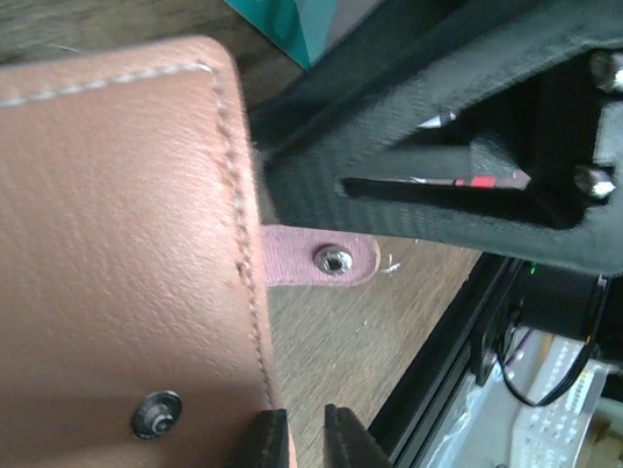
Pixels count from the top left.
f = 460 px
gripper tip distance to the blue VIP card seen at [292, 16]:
111 mm.
